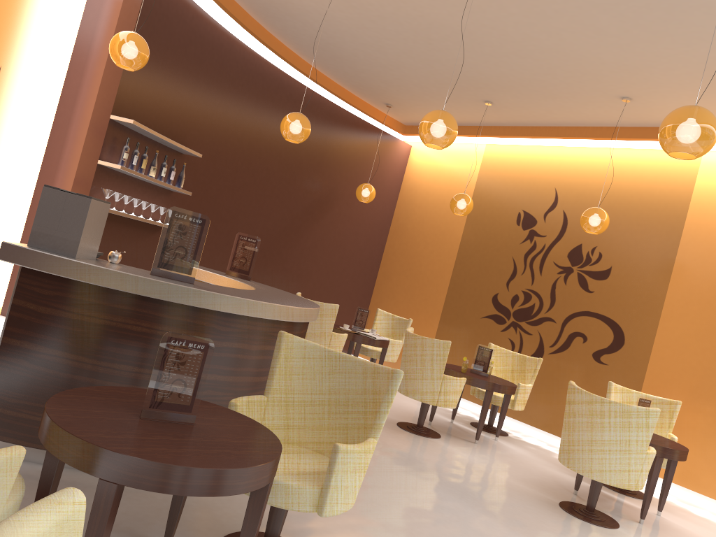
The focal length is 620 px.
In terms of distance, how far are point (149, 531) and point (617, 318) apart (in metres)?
6.31

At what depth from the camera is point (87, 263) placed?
322 centimetres

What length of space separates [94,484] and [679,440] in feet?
20.3

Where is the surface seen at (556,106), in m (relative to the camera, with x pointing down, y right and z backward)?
(-1.96, 2.39, -7.49)

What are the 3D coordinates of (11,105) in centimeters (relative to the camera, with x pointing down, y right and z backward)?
(-148, -315, -563)

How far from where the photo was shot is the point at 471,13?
569 centimetres

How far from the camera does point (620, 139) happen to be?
7.60 meters

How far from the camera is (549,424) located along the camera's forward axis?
793 cm

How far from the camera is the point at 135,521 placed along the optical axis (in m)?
2.94

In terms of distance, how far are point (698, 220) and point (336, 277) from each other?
5129 millimetres

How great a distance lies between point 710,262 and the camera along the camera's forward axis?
23.0 feet

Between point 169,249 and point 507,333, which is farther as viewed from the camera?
point 507,333

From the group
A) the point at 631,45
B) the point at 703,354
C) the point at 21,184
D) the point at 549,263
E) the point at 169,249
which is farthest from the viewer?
the point at 549,263

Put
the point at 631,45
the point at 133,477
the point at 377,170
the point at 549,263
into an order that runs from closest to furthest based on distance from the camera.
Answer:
the point at 133,477 < the point at 631,45 < the point at 549,263 < the point at 377,170

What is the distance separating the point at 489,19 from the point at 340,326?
443 cm

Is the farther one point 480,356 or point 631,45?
point 480,356

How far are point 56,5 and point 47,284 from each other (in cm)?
389

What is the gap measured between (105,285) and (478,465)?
389 cm

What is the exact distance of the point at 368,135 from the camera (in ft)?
32.4

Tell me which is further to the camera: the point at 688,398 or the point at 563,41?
the point at 688,398

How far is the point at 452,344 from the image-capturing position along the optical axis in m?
9.22

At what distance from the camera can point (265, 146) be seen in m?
8.32

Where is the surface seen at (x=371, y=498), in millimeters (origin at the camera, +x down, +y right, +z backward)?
(1522, 90, -4096)
